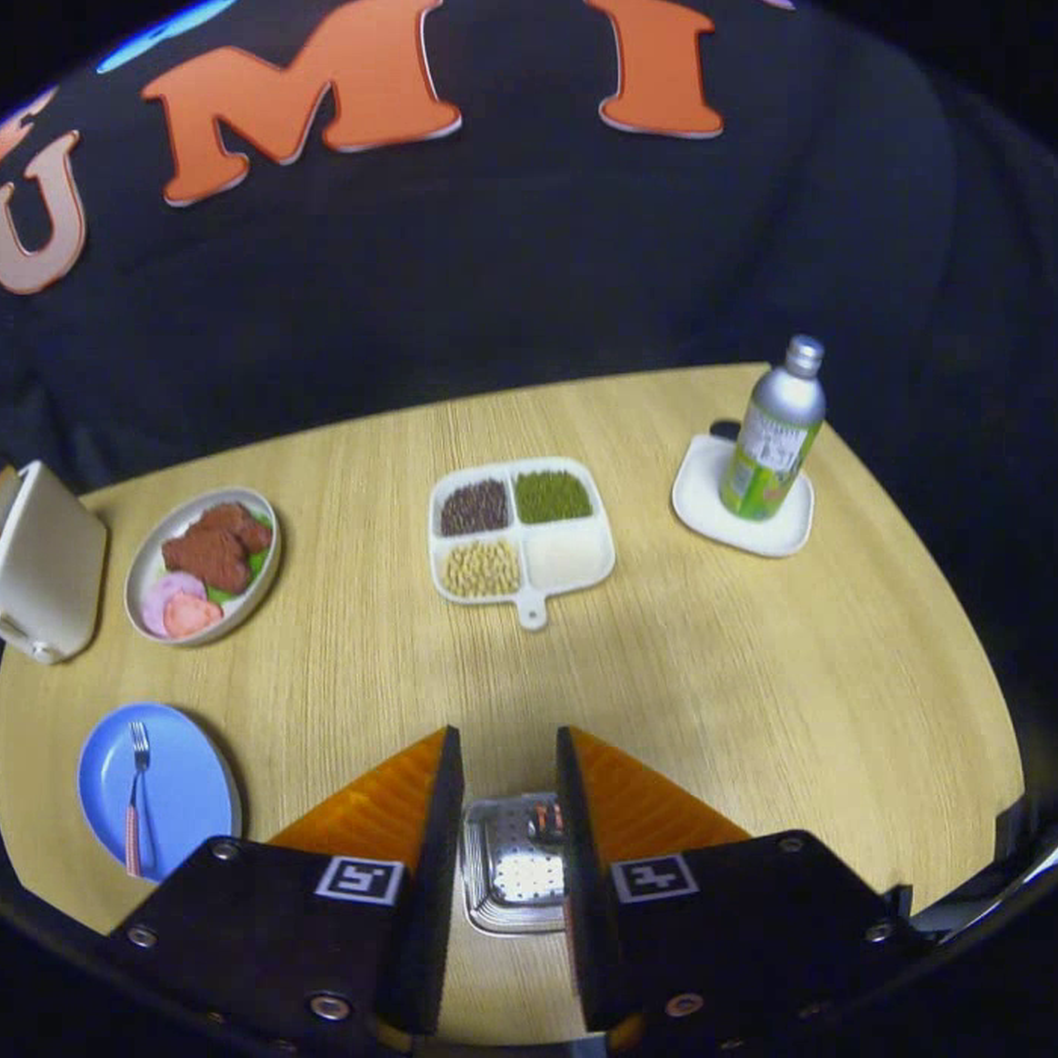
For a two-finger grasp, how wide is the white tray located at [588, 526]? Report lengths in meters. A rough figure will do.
About 0.16 metres
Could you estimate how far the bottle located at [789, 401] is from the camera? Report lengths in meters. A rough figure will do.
About 0.30 metres
